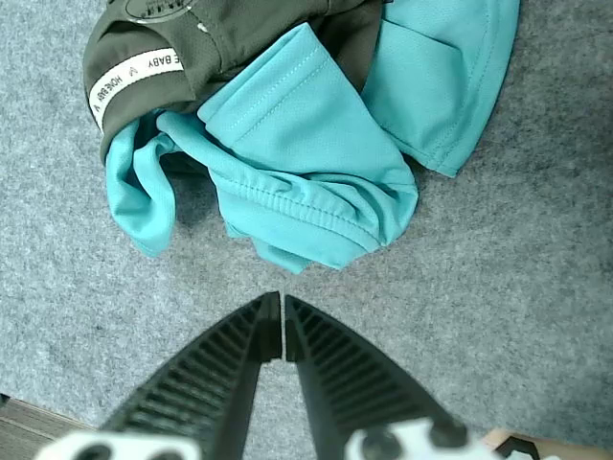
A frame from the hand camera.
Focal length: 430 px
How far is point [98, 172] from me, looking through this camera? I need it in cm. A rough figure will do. around 30 cm
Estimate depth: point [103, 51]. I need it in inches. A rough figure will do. around 8 in
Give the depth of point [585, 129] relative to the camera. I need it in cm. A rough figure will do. around 23 cm
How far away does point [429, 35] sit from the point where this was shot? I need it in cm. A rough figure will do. around 22 cm
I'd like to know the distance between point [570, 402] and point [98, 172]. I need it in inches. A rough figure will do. around 13 in
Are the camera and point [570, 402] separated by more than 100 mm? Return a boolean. true
